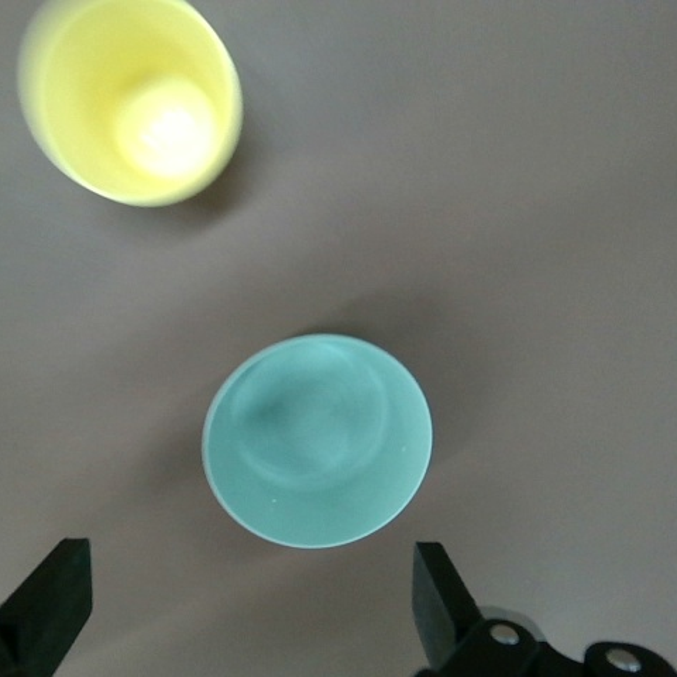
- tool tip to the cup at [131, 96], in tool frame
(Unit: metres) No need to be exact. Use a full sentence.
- The end effector reaches the cup at [131, 96] with its fingertips after moving 0.06m left, 0.17m up and 0.10m forward.
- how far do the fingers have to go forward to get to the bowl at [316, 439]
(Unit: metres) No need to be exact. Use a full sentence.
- Along the gripper's pointing direction, the bowl at [316, 439] lies ahead of the fingertips by 0.16m.
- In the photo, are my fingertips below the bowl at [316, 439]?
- Yes.
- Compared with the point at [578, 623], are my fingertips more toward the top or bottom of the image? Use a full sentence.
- The fingertips are nearer the top of the image than the point at [578, 623].
